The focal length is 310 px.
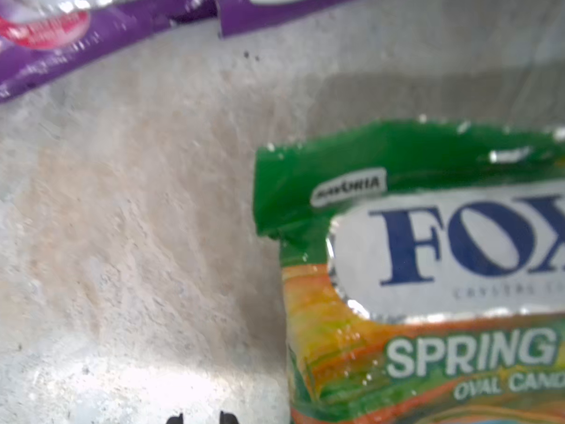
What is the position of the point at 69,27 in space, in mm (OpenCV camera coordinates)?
(-71, -58, 97)

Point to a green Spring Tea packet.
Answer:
(472, 320)

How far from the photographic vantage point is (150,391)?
11.7cm

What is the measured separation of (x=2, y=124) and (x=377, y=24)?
139 millimetres

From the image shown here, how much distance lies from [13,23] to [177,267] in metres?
0.10

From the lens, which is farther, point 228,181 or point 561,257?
point 228,181

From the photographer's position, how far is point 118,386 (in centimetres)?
11.4

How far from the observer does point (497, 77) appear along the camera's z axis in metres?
0.13

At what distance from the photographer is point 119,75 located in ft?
0.36

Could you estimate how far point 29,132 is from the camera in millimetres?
104

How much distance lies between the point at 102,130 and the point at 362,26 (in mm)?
97

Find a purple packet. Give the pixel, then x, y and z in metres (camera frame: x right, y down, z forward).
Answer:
[108, 25], at (-0.058, -0.058, 0.100)

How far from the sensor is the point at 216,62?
115 mm

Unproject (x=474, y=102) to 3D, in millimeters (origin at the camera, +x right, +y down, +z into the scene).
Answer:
(61, -33, 130)

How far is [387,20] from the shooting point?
0.12 m

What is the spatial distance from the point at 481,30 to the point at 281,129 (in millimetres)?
68

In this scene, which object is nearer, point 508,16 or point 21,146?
point 21,146

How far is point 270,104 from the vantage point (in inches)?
4.68
